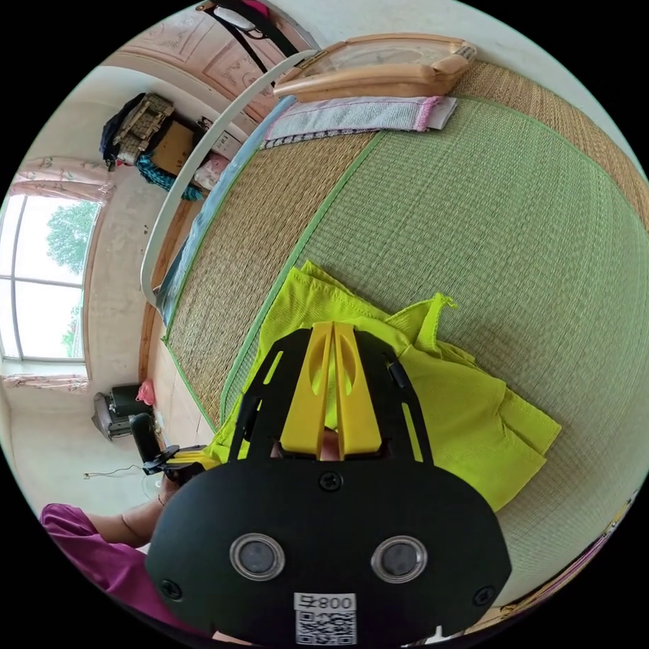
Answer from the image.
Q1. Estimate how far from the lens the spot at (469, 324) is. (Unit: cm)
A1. 19.0 centimetres

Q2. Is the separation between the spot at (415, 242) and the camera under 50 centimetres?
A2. yes

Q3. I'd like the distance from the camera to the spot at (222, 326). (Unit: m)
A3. 0.393 metres

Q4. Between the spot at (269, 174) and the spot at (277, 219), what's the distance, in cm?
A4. 15.4 centimetres

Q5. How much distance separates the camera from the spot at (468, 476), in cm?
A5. 15.5 centimetres

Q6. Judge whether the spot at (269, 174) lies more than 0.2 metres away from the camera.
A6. yes

